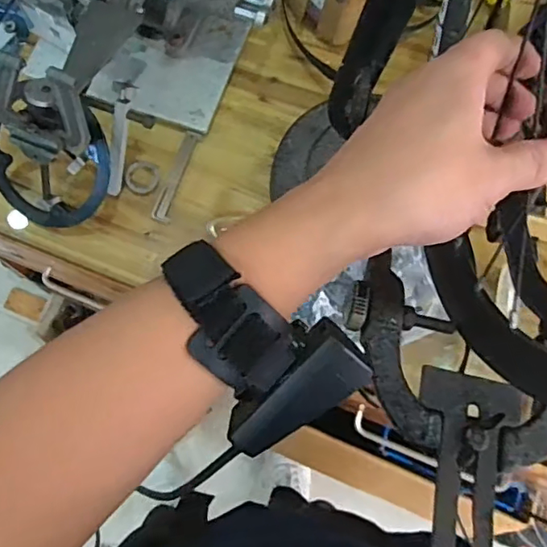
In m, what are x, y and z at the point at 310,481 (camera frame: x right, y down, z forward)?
(0.078, 0.484, 1.353)

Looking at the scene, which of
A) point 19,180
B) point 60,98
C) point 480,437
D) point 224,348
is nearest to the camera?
point 224,348

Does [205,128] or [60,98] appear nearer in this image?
[60,98]

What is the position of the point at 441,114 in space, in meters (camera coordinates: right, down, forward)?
(0.069, -0.068, 0.234)

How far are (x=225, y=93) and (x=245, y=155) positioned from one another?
10.9 centimetres

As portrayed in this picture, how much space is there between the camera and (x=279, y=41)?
771mm

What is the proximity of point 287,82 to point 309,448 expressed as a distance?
65.8 cm

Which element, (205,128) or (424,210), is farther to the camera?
(205,128)

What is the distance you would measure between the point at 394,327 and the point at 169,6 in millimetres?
617

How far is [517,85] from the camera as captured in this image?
0.30m

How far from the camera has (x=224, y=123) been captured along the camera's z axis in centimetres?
73.6

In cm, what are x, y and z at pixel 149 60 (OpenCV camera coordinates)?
(-17.7, -30.4, 72.6)

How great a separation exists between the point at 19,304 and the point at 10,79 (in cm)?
109.8

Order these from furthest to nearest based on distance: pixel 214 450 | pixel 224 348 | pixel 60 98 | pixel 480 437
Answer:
1. pixel 214 450
2. pixel 60 98
3. pixel 480 437
4. pixel 224 348

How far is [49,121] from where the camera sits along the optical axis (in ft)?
1.83

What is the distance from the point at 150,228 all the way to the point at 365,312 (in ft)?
1.43

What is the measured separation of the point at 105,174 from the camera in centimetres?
62.7

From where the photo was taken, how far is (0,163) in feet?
2.12

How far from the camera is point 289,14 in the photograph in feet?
2.57

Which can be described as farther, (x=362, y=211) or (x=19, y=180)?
(x=19, y=180)

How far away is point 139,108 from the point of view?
712 mm

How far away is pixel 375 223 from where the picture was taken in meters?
0.23
